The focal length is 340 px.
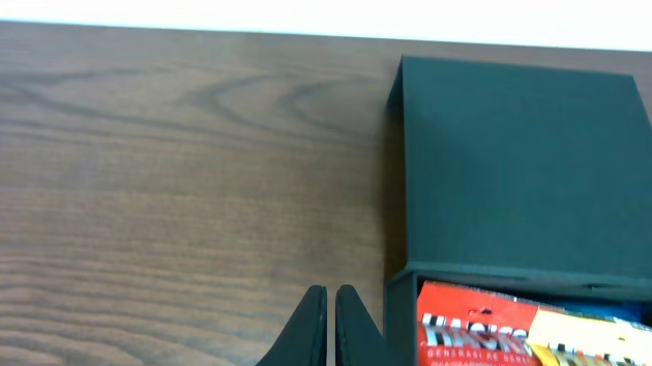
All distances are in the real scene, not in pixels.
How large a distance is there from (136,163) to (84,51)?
167 millimetres

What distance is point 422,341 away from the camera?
20.9cm

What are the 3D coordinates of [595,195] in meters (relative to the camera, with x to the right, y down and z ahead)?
(0.195, 0.009, 0.238)

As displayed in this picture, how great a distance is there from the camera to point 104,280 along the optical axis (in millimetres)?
283

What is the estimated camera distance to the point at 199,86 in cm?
36.5

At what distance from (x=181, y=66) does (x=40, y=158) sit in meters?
0.165

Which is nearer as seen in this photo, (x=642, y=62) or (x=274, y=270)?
(x=274, y=270)

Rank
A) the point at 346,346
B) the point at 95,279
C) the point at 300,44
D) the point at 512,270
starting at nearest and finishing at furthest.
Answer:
the point at 346,346, the point at 512,270, the point at 95,279, the point at 300,44

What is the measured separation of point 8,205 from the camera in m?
0.306

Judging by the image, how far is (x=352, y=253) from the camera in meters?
0.298

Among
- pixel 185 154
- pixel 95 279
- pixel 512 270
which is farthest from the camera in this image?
pixel 185 154

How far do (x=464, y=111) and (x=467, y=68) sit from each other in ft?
0.146

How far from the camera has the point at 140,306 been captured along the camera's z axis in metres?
0.276

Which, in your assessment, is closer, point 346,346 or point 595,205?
point 346,346

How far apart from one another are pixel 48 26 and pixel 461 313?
52.6cm

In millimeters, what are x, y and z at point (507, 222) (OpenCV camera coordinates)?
(124, 27, 228)

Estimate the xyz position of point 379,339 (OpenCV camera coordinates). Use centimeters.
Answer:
(1.0, 3.0, 6.3)

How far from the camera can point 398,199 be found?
0.320 m

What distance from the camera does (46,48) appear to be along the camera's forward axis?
38.0 cm

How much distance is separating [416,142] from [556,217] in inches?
4.31

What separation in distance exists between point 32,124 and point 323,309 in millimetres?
404

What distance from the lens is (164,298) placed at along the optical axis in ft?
0.916

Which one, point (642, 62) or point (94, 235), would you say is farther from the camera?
point (642, 62)
